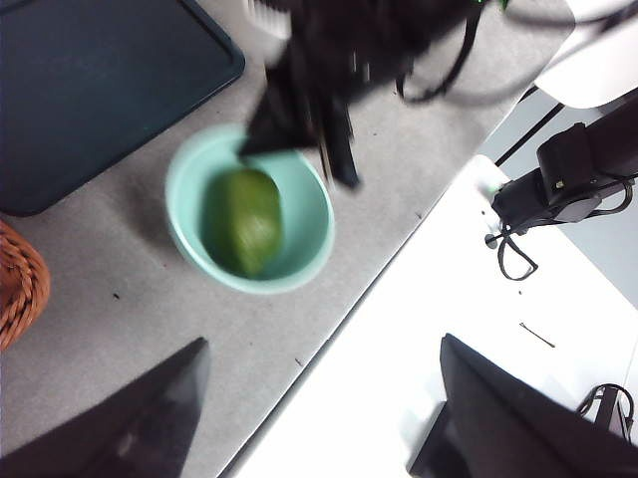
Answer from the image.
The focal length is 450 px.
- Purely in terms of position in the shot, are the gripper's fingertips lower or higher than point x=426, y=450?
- Higher
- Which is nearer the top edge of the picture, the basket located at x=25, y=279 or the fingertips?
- The basket located at x=25, y=279
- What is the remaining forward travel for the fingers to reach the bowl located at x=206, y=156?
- 0.24 m
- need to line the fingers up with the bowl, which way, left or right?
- Left
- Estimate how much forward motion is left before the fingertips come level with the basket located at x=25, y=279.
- 0.14 m
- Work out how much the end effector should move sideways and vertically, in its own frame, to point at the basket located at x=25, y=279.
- Left: 0.18 m; down: 0.05 m
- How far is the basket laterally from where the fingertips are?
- Left: 0.18 m
